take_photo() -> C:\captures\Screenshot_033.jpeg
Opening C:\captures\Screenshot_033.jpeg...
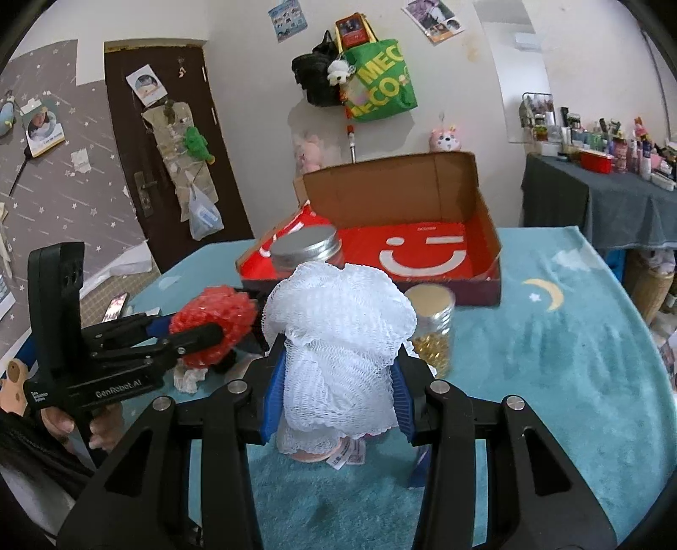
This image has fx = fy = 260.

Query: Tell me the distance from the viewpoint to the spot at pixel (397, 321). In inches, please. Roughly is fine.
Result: 4
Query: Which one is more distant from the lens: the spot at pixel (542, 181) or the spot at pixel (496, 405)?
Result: spot at pixel (542, 181)
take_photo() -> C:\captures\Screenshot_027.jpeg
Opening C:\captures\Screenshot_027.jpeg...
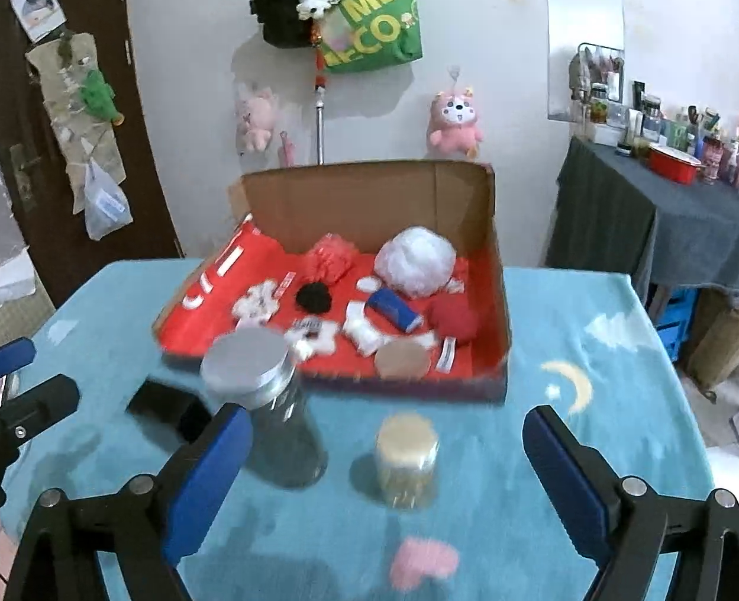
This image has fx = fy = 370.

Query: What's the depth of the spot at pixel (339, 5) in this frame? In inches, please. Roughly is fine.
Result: 33
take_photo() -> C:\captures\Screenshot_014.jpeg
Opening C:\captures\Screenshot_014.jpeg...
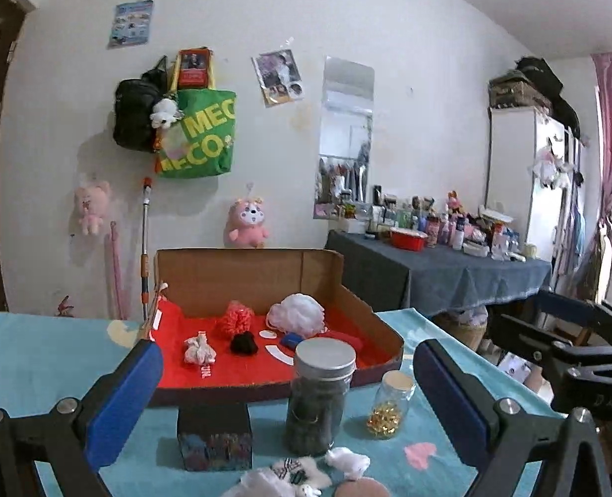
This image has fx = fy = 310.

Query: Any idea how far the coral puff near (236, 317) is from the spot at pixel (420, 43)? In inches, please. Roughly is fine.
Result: 77
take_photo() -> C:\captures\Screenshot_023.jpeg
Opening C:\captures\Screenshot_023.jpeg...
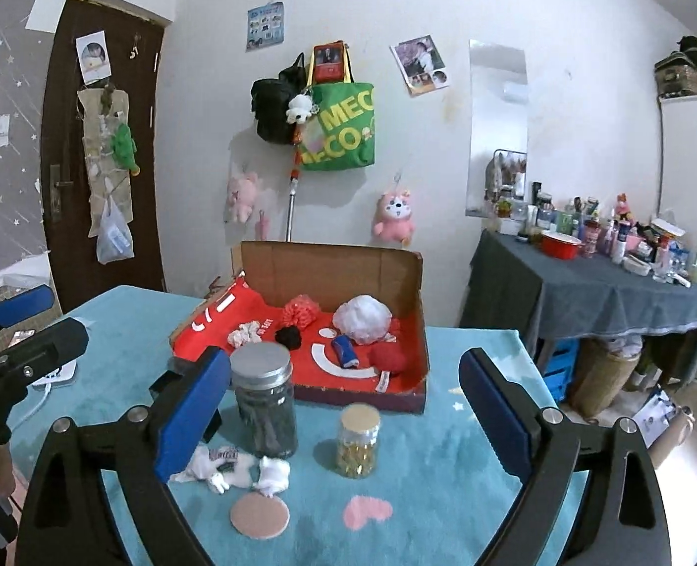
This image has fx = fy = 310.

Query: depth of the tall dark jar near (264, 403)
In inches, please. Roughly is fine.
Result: 10
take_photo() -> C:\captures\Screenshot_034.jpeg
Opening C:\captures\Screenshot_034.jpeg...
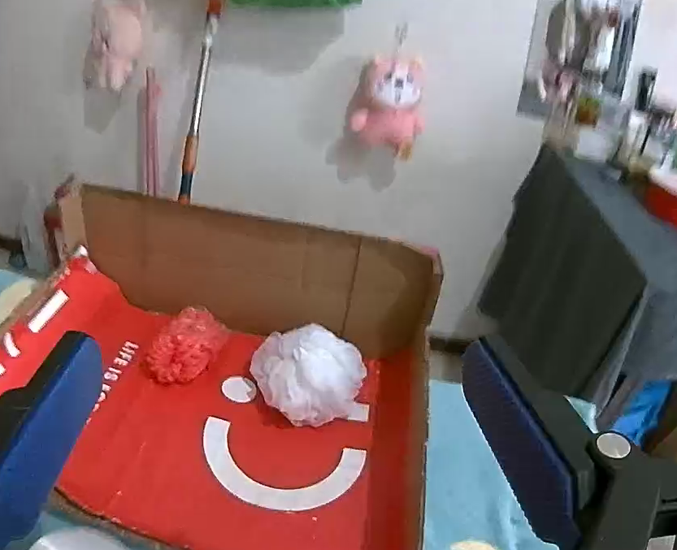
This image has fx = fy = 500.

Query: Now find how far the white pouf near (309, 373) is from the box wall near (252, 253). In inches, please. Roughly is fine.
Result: 5
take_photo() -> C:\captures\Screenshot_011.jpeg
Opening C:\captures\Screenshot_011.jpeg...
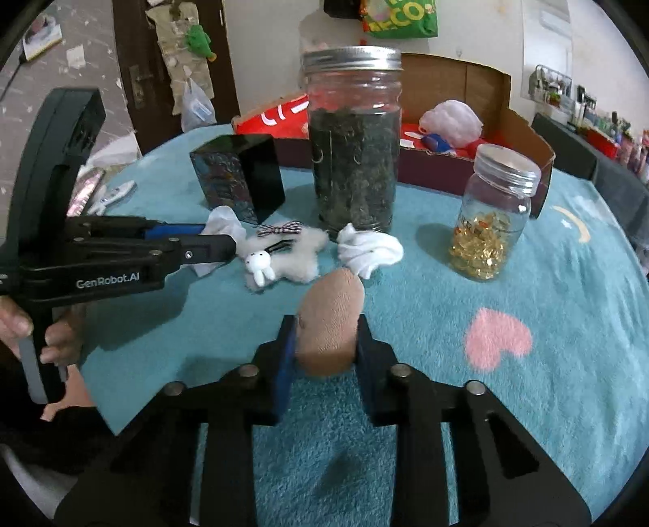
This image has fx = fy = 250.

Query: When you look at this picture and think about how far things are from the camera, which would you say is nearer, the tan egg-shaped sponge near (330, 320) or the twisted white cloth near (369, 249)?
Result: tan egg-shaped sponge
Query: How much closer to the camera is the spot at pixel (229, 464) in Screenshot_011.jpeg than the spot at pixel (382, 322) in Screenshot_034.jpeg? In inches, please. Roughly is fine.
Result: 18
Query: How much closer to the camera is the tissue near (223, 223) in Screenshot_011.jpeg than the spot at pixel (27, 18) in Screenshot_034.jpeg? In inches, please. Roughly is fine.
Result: 40
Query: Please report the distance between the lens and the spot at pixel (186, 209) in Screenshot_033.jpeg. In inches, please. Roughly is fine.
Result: 53
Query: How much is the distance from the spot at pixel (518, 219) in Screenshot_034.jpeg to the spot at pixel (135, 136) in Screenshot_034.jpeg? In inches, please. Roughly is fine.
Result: 45
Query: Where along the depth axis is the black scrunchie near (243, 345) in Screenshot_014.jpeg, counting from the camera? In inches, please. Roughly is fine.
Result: 17
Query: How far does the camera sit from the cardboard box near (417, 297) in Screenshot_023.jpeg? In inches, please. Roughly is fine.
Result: 21
